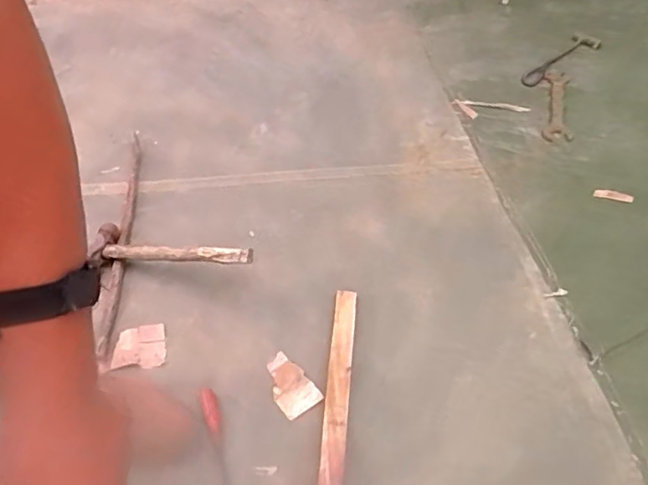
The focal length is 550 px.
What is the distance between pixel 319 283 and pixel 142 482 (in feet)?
1.223

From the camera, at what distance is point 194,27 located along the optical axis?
1.457m

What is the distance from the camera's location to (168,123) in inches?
46.69

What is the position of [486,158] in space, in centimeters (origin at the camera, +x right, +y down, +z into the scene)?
(31.6, -16.3, 105.7)

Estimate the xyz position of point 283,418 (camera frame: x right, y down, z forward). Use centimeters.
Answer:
(-5.4, 23.3, 72.0)

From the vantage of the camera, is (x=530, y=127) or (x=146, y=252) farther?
(x=530, y=127)

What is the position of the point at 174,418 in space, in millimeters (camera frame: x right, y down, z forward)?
(-198, 234, 723)

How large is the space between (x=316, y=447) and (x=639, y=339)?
0.488m

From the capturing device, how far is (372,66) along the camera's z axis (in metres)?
1.298

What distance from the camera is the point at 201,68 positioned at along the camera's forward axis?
131.9cm

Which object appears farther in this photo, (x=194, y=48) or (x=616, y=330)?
(x=194, y=48)

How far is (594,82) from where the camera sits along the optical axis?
47.12 inches

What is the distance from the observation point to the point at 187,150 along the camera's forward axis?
1.122m

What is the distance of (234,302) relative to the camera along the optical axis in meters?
0.858

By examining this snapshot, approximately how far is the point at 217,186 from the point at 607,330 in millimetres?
699

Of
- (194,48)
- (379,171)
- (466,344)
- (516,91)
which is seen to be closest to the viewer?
(466,344)

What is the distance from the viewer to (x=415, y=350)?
77.9 cm

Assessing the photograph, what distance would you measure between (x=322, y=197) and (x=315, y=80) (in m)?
0.450

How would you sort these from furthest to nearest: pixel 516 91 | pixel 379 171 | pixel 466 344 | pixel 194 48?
pixel 194 48, pixel 516 91, pixel 379 171, pixel 466 344

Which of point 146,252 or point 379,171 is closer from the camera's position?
point 146,252

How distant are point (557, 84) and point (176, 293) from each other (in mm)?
927

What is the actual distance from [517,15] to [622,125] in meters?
0.476

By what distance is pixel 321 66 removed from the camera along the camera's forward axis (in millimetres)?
1326
